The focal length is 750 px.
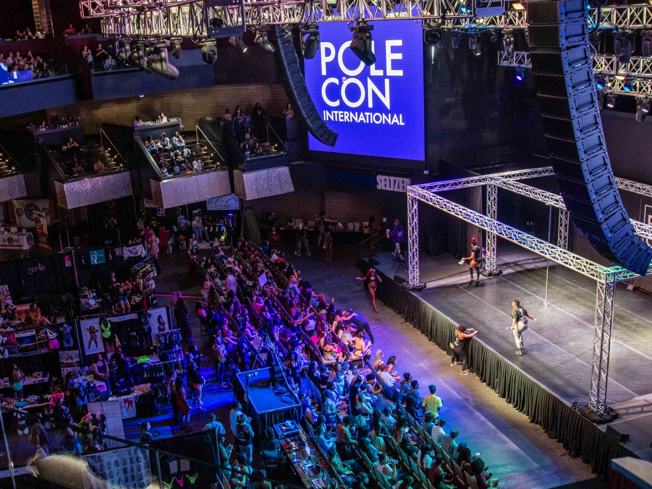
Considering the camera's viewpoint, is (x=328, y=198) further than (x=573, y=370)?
Yes

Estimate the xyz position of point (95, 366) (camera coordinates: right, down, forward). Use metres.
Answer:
(-4.43, 2.35, 14.18)

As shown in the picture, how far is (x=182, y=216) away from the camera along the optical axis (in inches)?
980

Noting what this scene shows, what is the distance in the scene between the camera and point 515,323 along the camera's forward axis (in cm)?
1506

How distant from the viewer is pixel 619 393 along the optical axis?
13.4 meters

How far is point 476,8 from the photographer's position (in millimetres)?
11486

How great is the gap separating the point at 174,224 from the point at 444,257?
9.38m

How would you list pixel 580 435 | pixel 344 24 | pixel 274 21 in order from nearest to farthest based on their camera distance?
pixel 580 435, pixel 274 21, pixel 344 24

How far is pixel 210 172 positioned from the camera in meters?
24.0

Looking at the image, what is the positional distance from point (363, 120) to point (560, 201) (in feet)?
26.8

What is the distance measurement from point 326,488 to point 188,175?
14630mm

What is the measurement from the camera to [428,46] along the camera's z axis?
2068cm

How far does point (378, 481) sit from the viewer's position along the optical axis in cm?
1090

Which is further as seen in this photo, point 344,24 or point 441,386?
point 344,24

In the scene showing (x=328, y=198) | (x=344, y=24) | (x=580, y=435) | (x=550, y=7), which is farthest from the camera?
(x=328, y=198)

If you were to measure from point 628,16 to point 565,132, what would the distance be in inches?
169

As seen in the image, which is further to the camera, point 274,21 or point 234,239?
point 234,239

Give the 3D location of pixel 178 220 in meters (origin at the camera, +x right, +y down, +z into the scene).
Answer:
(-4.90, -0.79, 24.75)

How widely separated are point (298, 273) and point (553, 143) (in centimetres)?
973

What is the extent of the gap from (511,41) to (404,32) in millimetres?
4174

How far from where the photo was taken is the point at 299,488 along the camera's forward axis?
541 centimetres

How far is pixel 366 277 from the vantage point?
19952 millimetres

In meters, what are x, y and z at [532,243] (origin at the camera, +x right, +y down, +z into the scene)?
(3.93, -0.02, 14.58)
